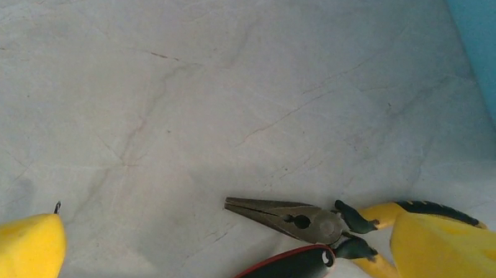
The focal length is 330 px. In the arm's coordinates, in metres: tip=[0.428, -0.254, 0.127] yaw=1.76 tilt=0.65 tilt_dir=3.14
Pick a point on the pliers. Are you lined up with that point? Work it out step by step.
Pliers: pixel (290, 218)
Going straight down, the gripper lands at: (201, 199)
Offset right in the picture ≈ 0.052 m
Offset up in the picture ≈ -0.012 m
Picture right, in the arm's axes = (cos(yaw), sin(yaw)) = (cos(1.76), sin(1.76)) = (-0.188, 0.982)
Picture up, in the arm's axes = (-sin(yaw), cos(yaw)) = (-0.982, -0.188)
Move = offset right × picture right + offset up × picture up = 0.052 × (-0.188, 0.982) + (-0.012) × (-0.982, -0.188) = (0.002, 0.053) m
Target = tip + move = (0.428, -0.254) + (0.002, 0.053) = (0.430, -0.201) m
Length of the move = √(0.002² + 0.053²) = 0.053 m
Lined up (within 0.02 m)? 0.053 ≥ 0.02, so no
